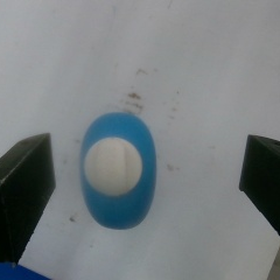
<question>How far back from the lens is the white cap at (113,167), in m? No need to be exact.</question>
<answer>0.13m.</answer>
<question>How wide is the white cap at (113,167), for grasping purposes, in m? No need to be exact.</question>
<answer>0.03m.</answer>
